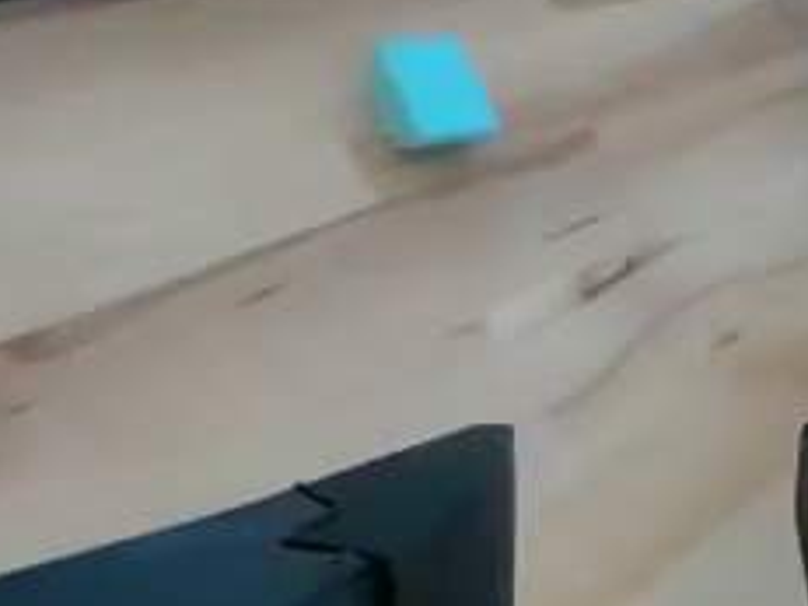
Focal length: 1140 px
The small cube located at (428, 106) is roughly 35 millimeters across.
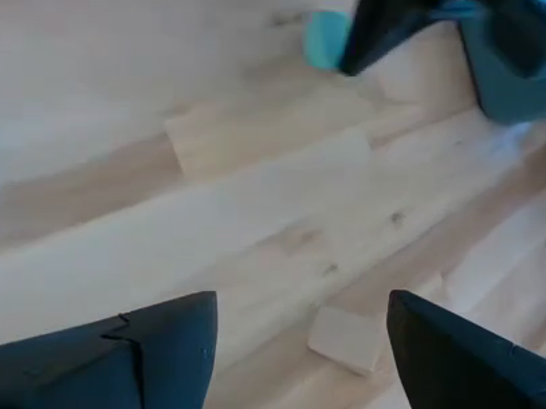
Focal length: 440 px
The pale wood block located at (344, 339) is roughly 30 millimeters across.
